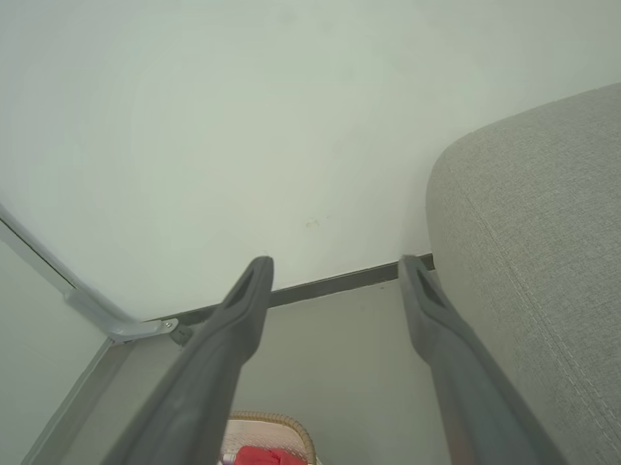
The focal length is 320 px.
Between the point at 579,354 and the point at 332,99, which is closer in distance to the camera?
the point at 579,354

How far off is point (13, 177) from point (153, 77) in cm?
41.5

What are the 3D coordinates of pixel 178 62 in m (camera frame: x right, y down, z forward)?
(-0.206, -0.268, 0.540)

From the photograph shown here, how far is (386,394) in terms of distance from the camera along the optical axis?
1.765ft

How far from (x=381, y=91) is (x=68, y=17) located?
1.610 ft

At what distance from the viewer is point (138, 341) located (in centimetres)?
96.3

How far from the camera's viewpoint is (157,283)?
84.9cm

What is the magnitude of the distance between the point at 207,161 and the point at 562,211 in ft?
1.88

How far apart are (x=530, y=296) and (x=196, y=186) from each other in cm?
61.1

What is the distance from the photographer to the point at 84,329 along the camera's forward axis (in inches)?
33.72

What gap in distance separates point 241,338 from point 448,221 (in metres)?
0.36

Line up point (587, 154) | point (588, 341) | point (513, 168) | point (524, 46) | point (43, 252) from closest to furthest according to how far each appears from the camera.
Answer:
point (588, 341) < point (587, 154) < point (513, 168) < point (524, 46) < point (43, 252)

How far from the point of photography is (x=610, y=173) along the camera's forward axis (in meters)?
0.25

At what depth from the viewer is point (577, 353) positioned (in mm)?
178

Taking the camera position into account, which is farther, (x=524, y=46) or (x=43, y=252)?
(x=43, y=252)

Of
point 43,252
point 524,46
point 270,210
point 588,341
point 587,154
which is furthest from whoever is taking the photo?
point 43,252

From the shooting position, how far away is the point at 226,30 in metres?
0.50

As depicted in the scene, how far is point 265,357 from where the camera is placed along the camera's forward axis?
28.38 inches

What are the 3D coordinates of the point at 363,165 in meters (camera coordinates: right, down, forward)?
(0.100, -0.126, 0.593)

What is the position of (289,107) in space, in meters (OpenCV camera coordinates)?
(-0.032, -0.209, 0.554)

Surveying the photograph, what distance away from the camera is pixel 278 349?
726 millimetres

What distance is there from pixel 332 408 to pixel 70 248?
28.41 inches

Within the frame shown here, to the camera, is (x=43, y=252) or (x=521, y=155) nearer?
(x=521, y=155)
